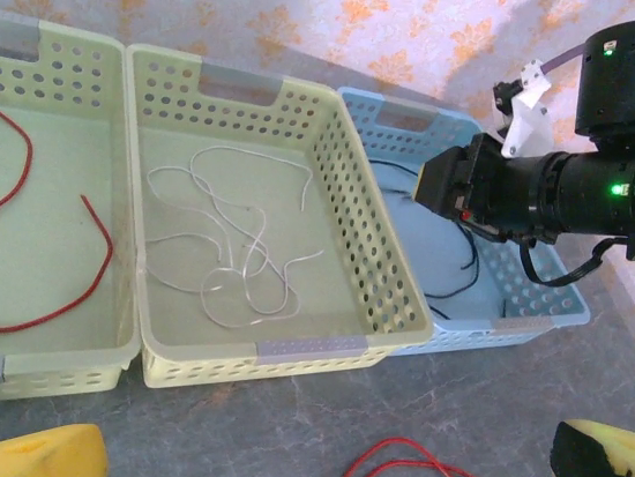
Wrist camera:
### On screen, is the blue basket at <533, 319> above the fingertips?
Yes.

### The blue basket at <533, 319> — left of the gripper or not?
No.

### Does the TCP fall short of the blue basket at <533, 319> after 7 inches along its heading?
Yes.

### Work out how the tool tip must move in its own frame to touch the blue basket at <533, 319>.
Right by 7.3 inches, down by 5.4 inches, forward by 11.1 inches.

